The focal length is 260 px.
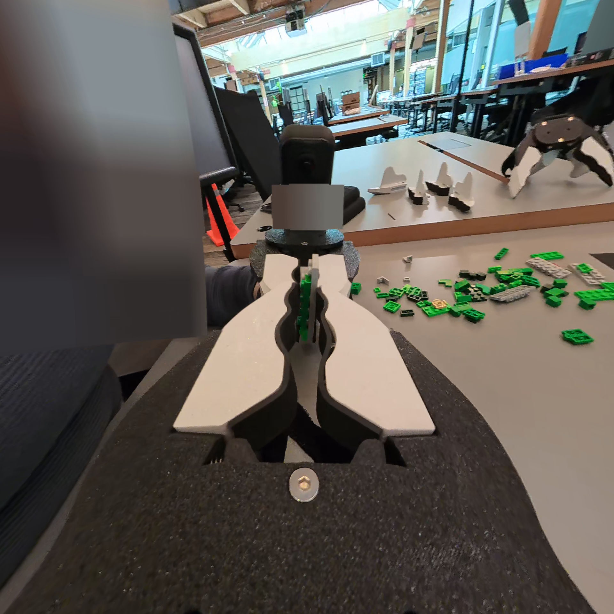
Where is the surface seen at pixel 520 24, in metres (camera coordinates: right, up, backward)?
(1.920, 2.540, -2.313)

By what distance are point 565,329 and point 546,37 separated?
5415 mm

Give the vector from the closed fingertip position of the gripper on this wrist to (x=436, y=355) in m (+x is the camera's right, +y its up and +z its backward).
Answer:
(0.132, -0.059, -0.120)

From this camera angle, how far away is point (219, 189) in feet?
11.614

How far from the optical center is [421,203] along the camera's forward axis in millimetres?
529

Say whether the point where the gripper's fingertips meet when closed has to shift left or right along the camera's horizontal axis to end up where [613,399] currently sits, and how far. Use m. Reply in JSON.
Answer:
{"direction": "right", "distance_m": 0.240}

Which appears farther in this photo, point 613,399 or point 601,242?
point 601,242

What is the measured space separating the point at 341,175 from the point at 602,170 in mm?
634

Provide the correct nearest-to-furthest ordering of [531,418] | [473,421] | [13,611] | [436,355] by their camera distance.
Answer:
1. [13,611]
2. [473,421]
3. [531,418]
4. [436,355]

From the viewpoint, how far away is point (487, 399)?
218mm

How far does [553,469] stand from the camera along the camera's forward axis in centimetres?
17.3

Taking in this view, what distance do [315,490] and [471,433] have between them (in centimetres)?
4.1

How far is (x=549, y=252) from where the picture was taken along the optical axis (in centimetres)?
37.3

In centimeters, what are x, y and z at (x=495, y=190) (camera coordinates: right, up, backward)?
(38.6, 23.9, -52.8)

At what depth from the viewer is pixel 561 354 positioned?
240mm

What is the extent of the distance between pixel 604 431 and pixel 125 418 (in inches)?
11.54

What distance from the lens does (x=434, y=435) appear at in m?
0.062

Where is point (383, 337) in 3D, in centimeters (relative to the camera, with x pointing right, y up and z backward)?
(2.7, -1.1, -9.2)

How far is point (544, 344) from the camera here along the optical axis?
251 mm

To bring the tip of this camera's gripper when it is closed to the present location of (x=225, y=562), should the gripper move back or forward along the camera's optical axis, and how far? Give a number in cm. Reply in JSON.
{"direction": "back", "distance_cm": 10.3}

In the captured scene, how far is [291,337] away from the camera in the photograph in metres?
0.107

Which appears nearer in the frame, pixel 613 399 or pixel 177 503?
pixel 177 503

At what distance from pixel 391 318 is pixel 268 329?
253 mm

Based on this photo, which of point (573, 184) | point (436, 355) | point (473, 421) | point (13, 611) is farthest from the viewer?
point (573, 184)

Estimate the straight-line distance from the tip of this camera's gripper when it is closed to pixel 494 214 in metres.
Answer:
0.454

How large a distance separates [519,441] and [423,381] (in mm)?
184
